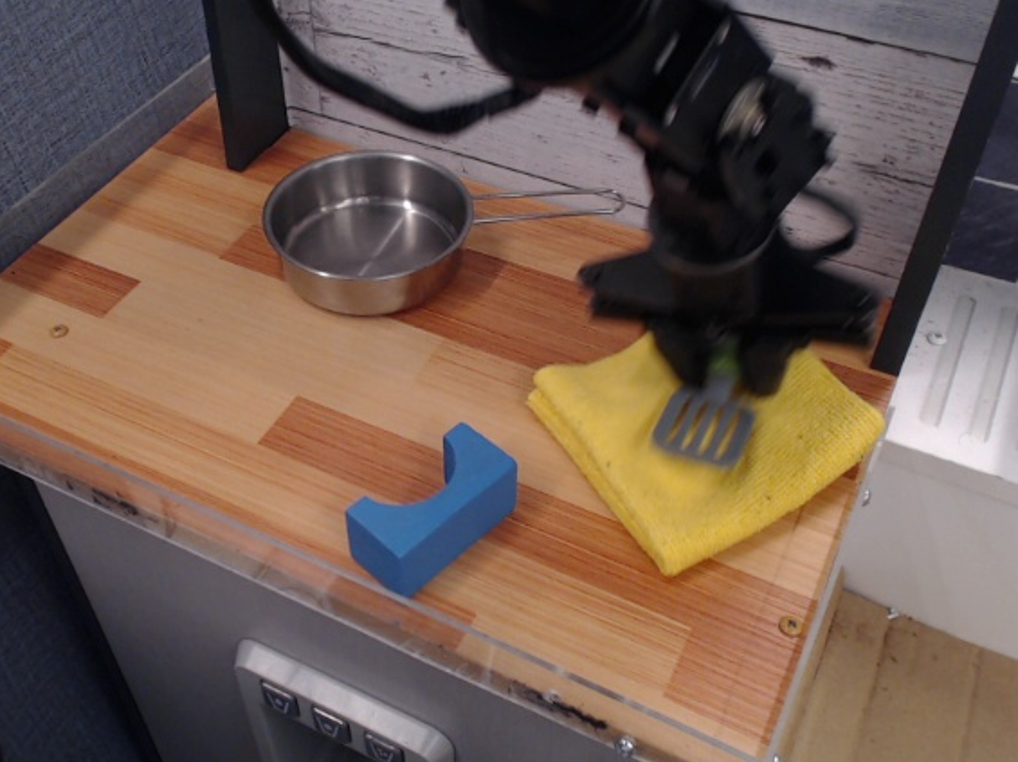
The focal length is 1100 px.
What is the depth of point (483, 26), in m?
0.231
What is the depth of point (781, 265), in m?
0.388
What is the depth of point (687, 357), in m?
0.418
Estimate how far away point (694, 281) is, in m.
0.371
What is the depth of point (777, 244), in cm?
39.2
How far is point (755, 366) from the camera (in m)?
0.410
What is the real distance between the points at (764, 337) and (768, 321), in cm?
0.6
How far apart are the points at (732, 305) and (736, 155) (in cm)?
9.8
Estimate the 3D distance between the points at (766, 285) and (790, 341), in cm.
2.2
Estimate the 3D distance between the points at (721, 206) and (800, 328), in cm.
9.4
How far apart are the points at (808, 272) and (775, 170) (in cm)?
7.9
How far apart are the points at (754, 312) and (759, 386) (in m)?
0.055
